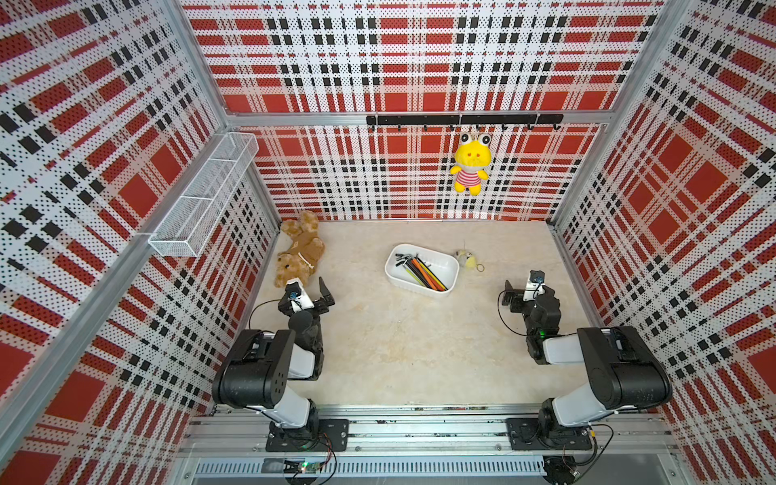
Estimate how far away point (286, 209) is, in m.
1.246
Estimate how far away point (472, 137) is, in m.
0.932
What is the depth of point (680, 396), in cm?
72.7
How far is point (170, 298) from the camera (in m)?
0.717
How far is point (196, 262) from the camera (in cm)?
80.7
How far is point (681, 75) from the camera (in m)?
0.717
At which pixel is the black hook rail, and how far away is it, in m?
(451, 120), 0.905 m
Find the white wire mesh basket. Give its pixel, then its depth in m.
(183, 233), 0.695 m
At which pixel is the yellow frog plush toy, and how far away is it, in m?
(472, 154), 0.930 m
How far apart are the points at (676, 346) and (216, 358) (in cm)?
125.3
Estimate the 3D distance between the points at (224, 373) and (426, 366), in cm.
55.4
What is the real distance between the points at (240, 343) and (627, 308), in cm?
103.3
